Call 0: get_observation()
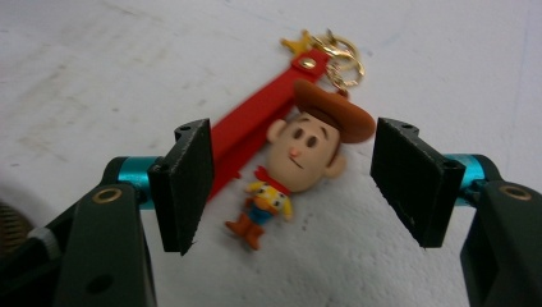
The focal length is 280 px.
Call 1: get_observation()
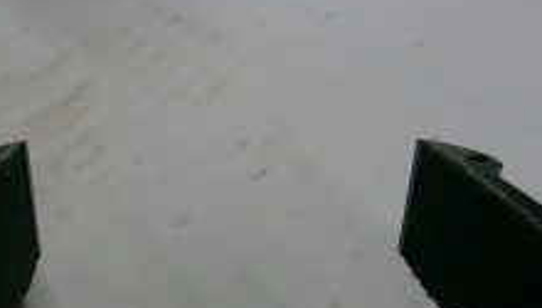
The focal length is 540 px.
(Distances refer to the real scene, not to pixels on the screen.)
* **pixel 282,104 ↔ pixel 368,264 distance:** 0.07m
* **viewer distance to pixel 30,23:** 0.24m
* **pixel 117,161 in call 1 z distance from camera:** 0.19m
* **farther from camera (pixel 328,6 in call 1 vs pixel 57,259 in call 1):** pixel 328,6 in call 1
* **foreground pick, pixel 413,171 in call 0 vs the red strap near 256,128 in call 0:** pixel 413,171 in call 0
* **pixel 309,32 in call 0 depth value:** 0.17m
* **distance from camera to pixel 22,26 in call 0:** 0.17m
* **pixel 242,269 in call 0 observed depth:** 0.11m
